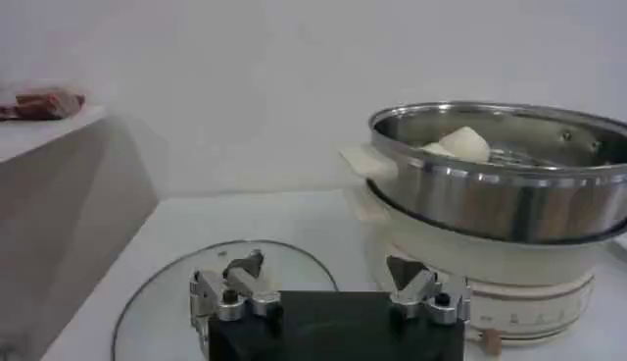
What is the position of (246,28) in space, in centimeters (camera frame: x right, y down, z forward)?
(-12.0, -28.1, 59.4)

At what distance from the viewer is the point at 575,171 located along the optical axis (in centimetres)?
25.3

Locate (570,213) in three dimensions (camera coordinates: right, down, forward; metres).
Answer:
(0.218, 0.027, 0.270)

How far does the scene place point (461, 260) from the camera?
32.7cm

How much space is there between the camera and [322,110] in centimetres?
66.4

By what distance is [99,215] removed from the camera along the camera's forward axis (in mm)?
755

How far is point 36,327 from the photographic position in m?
0.89

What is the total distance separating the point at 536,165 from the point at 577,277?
18.6 centimetres

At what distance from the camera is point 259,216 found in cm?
64.3

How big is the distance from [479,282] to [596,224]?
0.11 m

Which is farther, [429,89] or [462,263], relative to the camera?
[429,89]

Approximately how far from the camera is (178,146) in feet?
2.26

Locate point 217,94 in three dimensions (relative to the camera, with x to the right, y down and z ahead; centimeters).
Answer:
(-18.7, -17.3, 64.5)

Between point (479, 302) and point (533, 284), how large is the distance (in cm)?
5.4

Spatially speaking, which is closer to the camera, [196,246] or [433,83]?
[196,246]

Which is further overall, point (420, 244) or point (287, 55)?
point (287, 55)

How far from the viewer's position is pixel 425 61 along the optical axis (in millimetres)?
627

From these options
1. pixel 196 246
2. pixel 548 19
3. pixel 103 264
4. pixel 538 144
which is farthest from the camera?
pixel 103 264

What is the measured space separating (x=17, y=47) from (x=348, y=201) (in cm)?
67.7

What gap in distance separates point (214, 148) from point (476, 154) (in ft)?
1.66

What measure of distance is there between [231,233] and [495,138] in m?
0.46

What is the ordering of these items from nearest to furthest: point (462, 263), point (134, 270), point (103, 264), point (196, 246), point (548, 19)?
point (462, 263) < point (134, 270) < point (196, 246) < point (548, 19) < point (103, 264)

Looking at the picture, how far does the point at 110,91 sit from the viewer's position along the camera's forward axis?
0.64 metres
